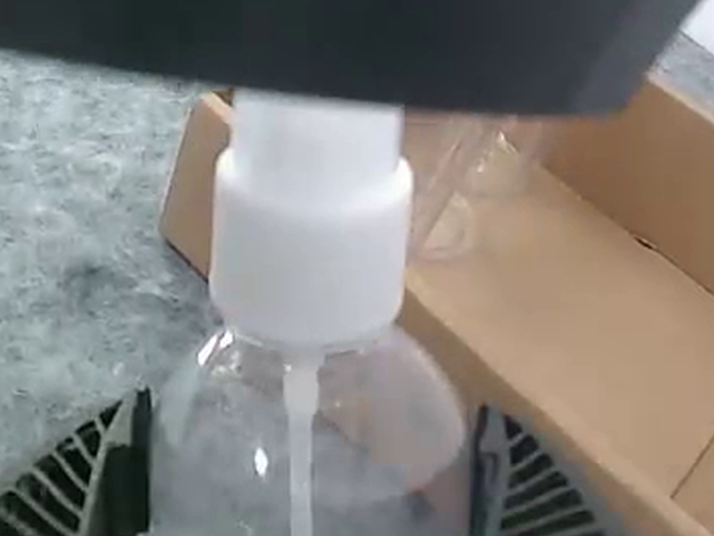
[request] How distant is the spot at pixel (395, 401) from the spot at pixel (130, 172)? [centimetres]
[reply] 19.0
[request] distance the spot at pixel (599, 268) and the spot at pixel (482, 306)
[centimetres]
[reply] 5.6
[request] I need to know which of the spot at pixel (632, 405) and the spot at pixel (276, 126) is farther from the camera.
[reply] spot at pixel (632, 405)
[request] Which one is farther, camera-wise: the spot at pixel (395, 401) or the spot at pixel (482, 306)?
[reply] spot at pixel (482, 306)
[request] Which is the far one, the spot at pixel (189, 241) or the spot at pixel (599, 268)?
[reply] spot at pixel (599, 268)
